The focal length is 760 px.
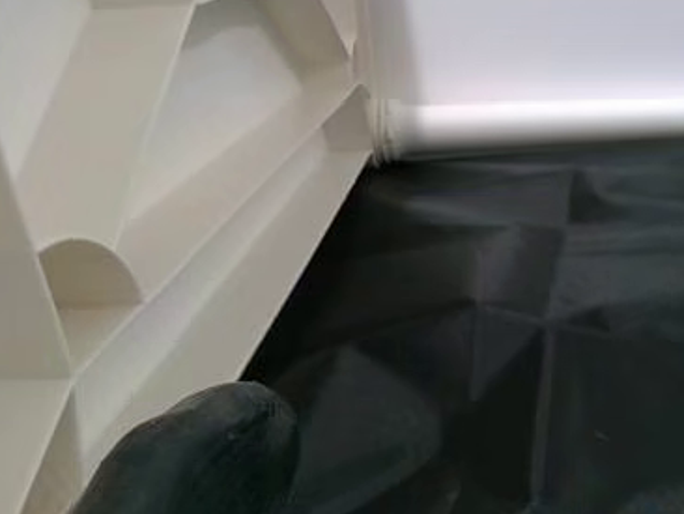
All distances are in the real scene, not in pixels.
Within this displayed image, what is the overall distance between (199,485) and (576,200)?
0.503 metres

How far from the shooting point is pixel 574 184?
1.825 ft

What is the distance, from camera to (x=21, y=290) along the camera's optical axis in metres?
0.154

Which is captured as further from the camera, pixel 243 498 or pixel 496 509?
pixel 496 509

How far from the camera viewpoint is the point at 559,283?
1.370 ft

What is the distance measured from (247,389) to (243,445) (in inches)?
0.43

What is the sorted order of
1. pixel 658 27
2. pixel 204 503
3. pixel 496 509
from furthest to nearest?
pixel 658 27 → pixel 496 509 → pixel 204 503

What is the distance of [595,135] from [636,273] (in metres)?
0.168

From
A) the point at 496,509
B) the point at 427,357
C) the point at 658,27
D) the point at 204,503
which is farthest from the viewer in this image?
the point at 658,27

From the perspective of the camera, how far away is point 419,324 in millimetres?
365

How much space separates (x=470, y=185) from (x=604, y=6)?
0.519 ft

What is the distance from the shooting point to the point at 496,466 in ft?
0.822

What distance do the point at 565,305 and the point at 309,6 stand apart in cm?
21.0

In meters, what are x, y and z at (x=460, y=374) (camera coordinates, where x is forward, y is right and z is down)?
(0.316, 0.050, 0.050)

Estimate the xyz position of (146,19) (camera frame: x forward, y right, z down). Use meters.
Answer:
(0.238, -0.057, -0.070)

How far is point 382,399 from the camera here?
0.296 metres

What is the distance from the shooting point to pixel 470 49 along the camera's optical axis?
1.859 feet

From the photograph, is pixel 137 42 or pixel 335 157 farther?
pixel 335 157

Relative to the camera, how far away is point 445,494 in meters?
0.237

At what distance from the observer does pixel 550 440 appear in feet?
0.875

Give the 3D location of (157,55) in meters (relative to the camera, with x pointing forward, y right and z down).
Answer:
(0.228, -0.052, -0.057)

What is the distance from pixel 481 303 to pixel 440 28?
26.2 cm

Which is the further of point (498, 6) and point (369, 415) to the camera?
point (498, 6)
